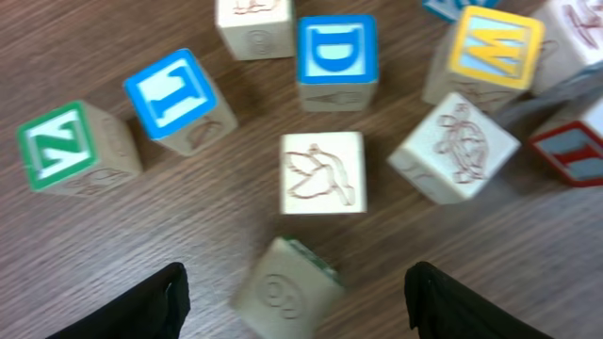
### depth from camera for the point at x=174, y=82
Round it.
approximately 12 centimetres

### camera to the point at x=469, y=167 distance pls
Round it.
approximately 11 centimetres

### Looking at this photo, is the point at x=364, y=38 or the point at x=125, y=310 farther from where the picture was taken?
the point at x=364, y=38

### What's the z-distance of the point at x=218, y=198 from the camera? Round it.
approximately 15 centimetres

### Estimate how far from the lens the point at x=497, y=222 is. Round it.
approximately 13 centimetres

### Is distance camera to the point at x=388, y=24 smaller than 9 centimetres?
nope

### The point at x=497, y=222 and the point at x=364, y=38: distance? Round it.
approximately 10 centimetres

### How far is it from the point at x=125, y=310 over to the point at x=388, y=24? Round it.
approximately 16 centimetres

